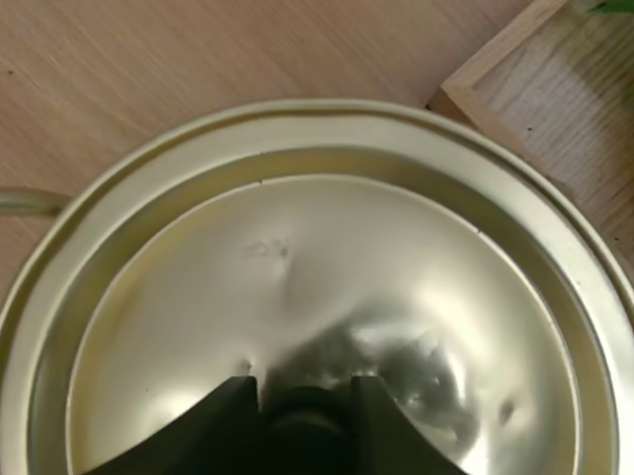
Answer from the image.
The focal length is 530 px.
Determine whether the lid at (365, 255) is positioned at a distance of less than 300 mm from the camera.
yes
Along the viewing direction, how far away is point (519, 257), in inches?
roughly 5.3 in
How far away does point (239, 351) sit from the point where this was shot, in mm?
roughly 143 mm
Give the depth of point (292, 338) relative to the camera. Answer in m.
roughly 0.141 m
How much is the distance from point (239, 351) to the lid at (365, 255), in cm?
roughly 4.3 cm
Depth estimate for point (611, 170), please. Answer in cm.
roughly 20.0 cm
